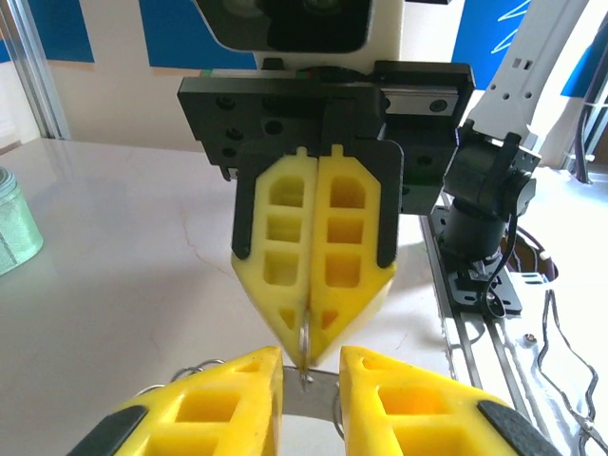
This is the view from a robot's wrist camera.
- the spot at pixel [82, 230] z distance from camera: 464 mm
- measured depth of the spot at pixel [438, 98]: 130 mm
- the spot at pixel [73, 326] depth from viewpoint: 339 mm
